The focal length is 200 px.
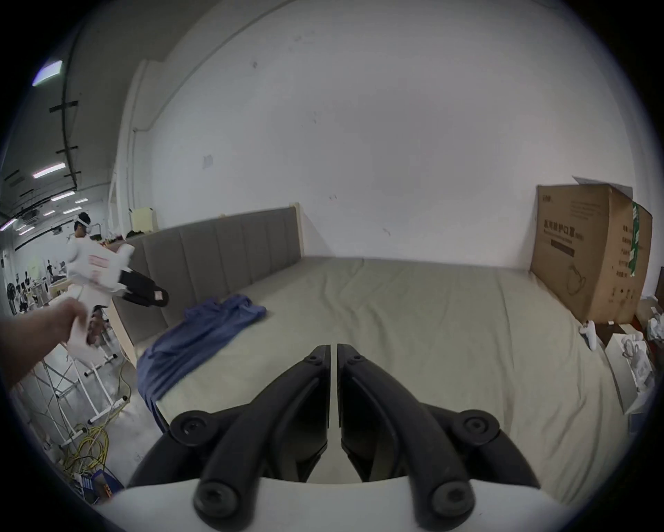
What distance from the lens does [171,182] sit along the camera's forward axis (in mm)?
2080

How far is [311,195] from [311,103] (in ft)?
2.221

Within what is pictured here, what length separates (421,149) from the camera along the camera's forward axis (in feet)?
2.904

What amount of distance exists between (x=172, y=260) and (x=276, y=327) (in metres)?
0.471

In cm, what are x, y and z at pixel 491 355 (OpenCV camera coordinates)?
(38.6, 21.5, 33.8)

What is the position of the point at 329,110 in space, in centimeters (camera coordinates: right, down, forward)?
(-1.4, -100.2, 101.0)

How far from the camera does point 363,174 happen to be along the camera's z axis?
1071 mm

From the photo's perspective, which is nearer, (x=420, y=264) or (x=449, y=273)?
(x=449, y=273)

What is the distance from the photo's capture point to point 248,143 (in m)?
1.344

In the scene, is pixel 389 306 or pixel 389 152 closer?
pixel 389 306

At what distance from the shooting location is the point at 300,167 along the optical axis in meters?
1.227

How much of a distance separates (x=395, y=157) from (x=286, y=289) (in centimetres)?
90.9

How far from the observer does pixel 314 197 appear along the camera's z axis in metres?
1.250

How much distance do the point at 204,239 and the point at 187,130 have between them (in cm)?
229.0

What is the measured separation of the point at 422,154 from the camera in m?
0.894

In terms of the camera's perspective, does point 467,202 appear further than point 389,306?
Yes

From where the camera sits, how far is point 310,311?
2.098 ft
